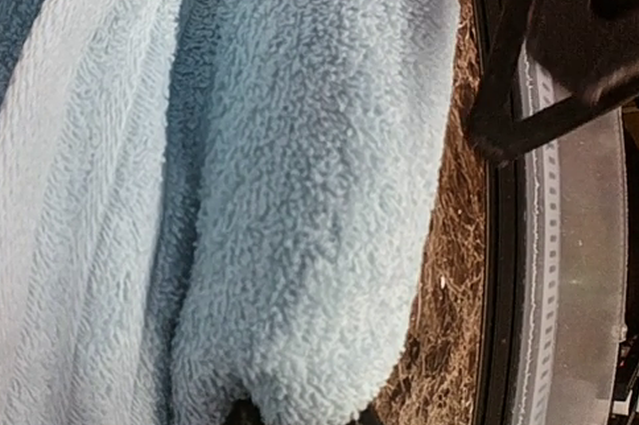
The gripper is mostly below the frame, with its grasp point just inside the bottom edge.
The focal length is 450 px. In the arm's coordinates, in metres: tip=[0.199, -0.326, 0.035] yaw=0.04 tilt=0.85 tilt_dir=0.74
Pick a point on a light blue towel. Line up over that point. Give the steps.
Light blue towel: pixel (321, 25)
Spot straight below the gripper: (234, 379)
Offset right in the image ~ -0.009 m (as if seen from straight overhead; perspective puts the point's pixel right of the landing spot)
Offset up in the image ~ 0.079 m
Image right, in the arm's axes = (cos(yaw), sin(yaw)) = (cos(0.04), sin(0.04)) = (0.999, 0.040)
Image up, in the arm's axes = (-sin(yaw), cos(yaw)) = (-0.040, 0.999)
Move = offset right * image right + offset up * image up = -0.009 * (0.999, 0.040) + 0.079 * (-0.040, 0.999) = (-0.012, 0.079) m
New position = tip + move = (0.199, -0.326) + (-0.012, 0.079) = (0.187, -0.247) m
Length of the move = sqrt((-0.012)**2 + 0.079**2) = 0.080 m
Lined up to begin with (within 0.02 m)? 0.080 >= 0.02, so no
